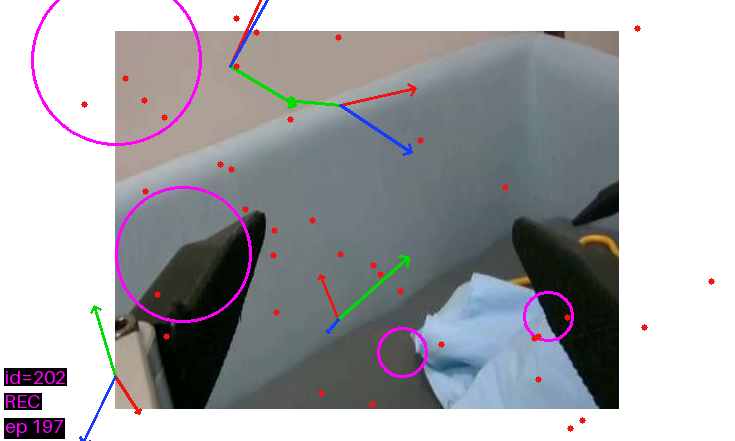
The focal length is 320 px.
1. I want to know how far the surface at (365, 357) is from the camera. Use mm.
595
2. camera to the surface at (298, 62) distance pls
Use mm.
651
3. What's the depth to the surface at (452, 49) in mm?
771
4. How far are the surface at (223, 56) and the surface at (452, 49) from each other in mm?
506
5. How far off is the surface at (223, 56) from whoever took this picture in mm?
604
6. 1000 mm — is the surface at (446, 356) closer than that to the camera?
yes
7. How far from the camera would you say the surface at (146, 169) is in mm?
604
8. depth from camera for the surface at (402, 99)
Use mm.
668
